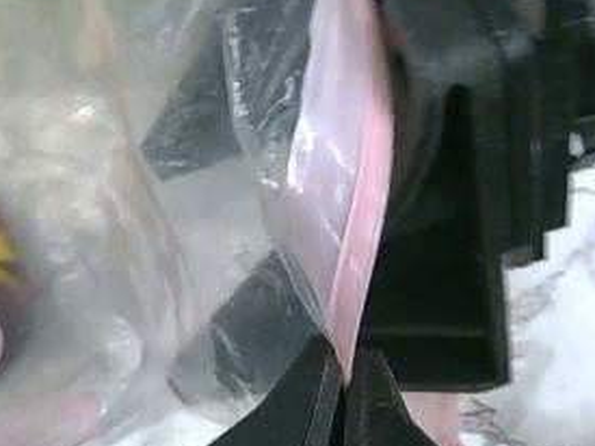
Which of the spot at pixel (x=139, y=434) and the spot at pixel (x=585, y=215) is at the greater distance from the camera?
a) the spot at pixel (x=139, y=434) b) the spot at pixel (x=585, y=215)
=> b
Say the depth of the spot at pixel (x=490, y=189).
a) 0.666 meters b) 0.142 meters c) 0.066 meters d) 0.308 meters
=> b
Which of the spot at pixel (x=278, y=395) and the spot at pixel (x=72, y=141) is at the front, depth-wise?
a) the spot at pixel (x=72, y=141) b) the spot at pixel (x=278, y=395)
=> b
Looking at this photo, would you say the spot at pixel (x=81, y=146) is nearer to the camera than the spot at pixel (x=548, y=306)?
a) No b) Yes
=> b
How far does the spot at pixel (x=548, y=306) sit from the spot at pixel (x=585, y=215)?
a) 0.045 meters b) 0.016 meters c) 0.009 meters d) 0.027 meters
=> a
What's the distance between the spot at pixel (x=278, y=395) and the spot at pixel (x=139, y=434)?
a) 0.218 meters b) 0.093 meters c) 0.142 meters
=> a
